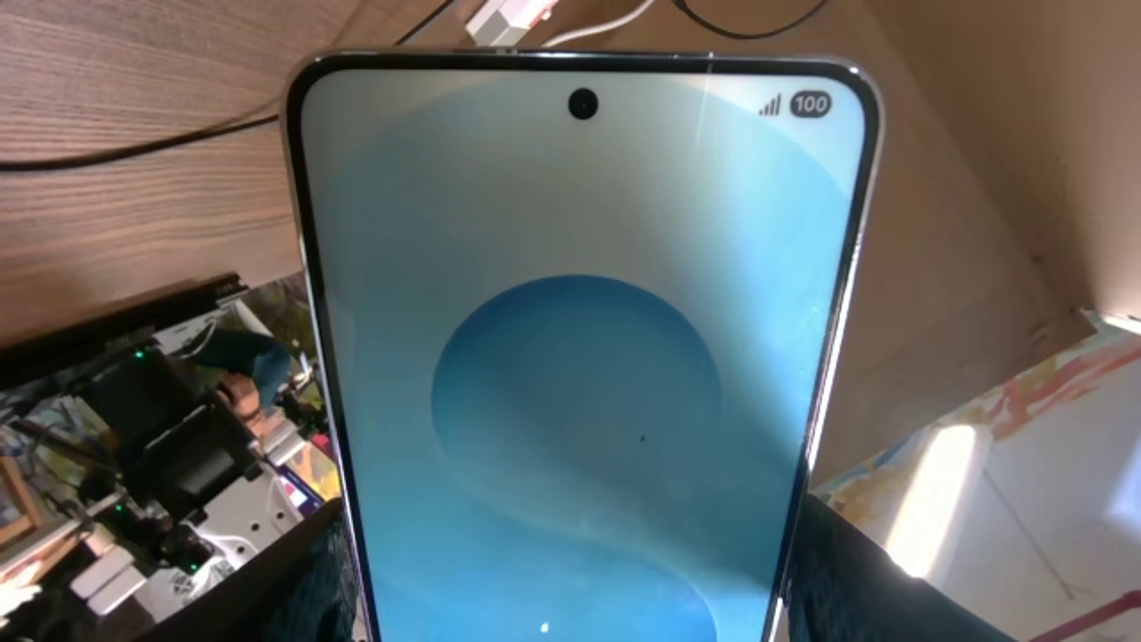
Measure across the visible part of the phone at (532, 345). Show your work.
Real span ≈ 7.2 cm
Edge pixels: (320, 345), (837, 345)
Span in the image = 837 - 320 = 517 px
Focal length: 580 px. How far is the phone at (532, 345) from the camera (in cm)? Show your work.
Depth = focal length × real span / span in the image = 580 × 7.2 / 517 = 8.1 cm
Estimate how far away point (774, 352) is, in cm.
8.2
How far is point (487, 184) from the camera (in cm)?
7.4
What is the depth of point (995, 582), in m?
2.604
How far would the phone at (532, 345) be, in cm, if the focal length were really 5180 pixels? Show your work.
Depth = focal length × real span / span in the image = 5180 × 7.2 / 517 = 72.1 cm
